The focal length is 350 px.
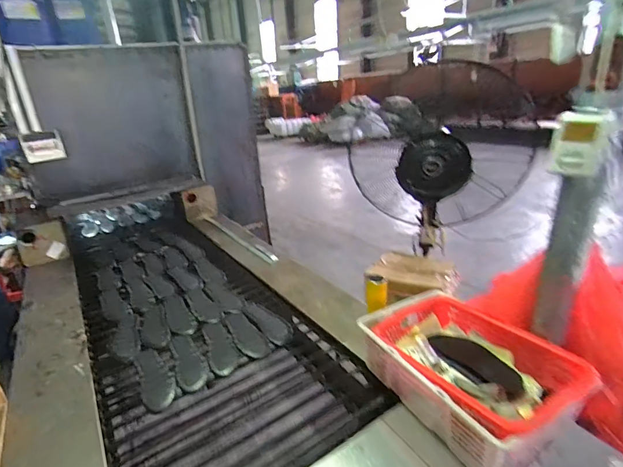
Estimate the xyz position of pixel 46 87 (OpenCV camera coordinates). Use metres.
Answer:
(-1.574, -0.866, 1.968)

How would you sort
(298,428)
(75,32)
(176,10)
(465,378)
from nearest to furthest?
(465,378), (298,428), (75,32), (176,10)

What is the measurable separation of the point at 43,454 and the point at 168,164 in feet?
6.379

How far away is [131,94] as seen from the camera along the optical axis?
2250mm

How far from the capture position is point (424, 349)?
1088 millimetres

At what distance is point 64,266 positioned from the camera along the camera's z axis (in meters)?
1.811

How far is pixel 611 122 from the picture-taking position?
2.377 ft

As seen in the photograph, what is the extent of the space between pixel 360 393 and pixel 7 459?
3.514 ft

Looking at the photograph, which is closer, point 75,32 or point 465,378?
point 465,378

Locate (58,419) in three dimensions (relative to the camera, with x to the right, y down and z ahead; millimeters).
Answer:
(-726, 533, 952)

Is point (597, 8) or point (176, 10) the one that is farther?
point (176, 10)

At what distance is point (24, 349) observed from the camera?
1.208 metres

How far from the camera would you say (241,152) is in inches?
104.62

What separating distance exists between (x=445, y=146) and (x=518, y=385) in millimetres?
898

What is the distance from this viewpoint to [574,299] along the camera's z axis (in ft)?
3.020

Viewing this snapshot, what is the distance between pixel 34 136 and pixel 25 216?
0.543 meters

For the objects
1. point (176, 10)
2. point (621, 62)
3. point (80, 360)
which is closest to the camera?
point (621, 62)

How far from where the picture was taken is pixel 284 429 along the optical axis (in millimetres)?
1665

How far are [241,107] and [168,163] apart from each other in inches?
26.48

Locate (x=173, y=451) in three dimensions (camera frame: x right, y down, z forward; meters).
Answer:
(-0.633, 0.994, 1.566)

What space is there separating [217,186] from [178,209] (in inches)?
12.79

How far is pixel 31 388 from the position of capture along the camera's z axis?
105.4 centimetres
